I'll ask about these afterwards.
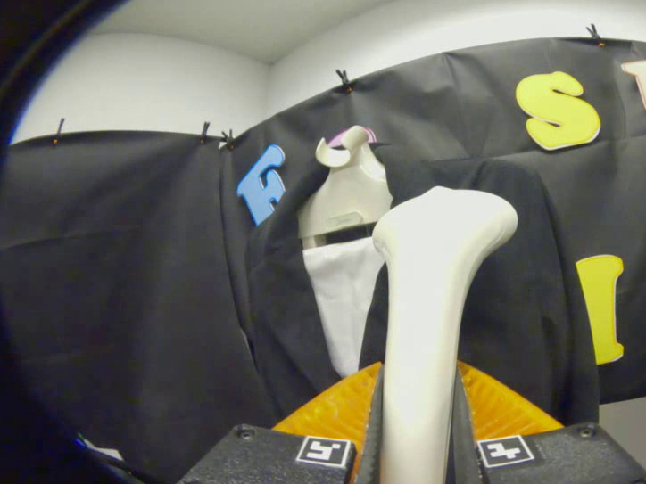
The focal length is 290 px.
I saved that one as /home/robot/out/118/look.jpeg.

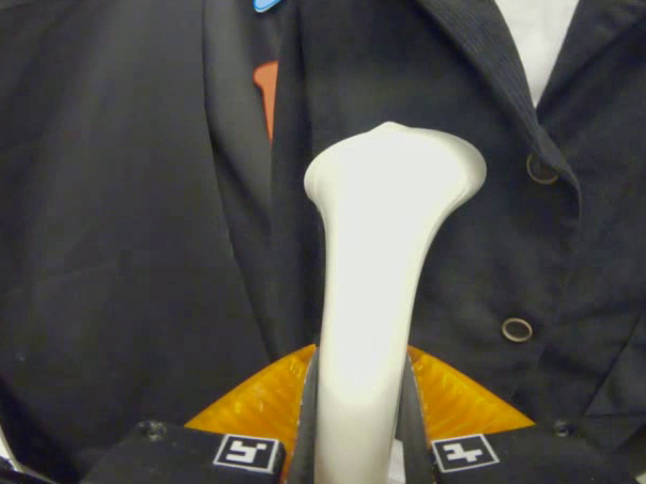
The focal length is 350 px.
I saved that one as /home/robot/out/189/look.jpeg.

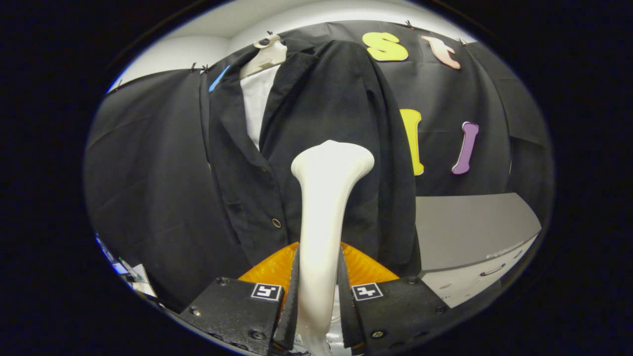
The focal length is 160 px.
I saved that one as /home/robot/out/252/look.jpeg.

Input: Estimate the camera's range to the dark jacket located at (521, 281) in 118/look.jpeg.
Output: 193 millimeters
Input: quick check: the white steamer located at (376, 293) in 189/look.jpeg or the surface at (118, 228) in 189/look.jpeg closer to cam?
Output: the white steamer located at (376, 293) in 189/look.jpeg
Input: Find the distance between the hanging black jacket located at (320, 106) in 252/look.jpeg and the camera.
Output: 223 millimeters
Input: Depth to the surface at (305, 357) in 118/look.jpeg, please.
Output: 286 millimeters
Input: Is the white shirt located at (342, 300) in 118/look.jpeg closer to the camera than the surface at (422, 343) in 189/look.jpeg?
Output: no
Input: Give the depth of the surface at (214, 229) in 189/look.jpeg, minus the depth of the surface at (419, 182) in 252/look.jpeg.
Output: 273 millimeters
